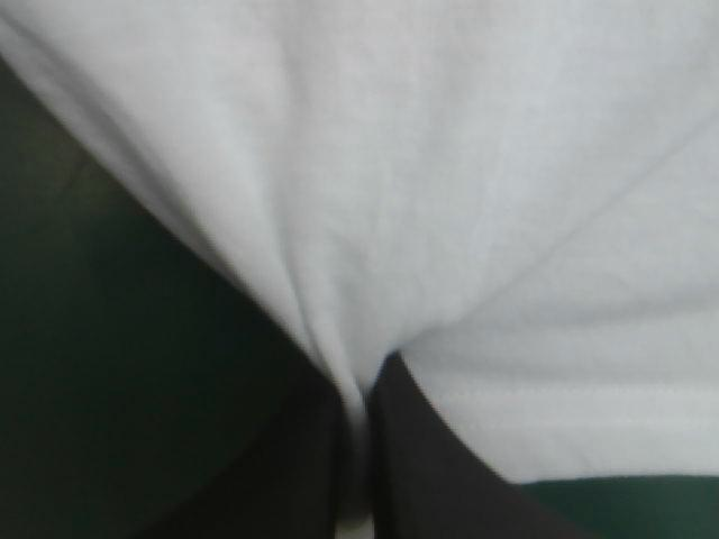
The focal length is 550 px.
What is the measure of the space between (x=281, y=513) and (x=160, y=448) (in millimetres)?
66

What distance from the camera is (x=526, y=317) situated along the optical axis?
0.12 metres

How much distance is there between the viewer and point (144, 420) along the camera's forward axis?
0.377 ft

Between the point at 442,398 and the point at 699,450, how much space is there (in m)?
0.06

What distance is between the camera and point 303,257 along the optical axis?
105 millimetres

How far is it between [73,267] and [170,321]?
0.064 ft

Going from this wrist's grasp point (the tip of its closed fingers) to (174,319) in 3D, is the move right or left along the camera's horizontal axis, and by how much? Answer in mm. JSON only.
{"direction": "left", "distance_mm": 36}

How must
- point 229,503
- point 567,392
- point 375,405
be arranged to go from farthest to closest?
point 567,392, point 375,405, point 229,503

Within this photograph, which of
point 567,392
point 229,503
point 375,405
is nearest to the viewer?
point 229,503

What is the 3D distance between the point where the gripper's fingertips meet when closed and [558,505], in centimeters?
5.4

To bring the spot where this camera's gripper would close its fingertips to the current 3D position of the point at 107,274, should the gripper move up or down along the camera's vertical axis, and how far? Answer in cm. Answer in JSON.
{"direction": "up", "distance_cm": 2.6}

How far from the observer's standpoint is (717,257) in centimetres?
11.5

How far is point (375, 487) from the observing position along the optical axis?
0.10 meters

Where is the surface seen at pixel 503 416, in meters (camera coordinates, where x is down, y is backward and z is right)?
(0.037, -0.120, 0.032)

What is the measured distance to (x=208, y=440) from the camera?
118 millimetres

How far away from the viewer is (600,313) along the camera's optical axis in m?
0.12

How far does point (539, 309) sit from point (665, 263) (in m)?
0.03

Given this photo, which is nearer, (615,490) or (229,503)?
(229,503)

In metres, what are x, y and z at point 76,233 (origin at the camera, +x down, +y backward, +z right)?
(-0.002, -0.098, -0.049)

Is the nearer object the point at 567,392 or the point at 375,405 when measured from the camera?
the point at 375,405

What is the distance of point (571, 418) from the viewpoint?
121mm

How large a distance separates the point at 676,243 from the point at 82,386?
0.404 ft

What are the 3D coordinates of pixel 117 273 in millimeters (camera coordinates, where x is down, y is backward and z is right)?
(6, -101, -43)

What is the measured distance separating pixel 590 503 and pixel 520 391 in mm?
35

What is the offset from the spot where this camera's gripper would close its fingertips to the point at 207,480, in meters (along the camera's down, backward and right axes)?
(0.020, -0.002, -0.034)

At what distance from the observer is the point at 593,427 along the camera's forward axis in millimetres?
122

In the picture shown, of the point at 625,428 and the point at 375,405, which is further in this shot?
the point at 625,428
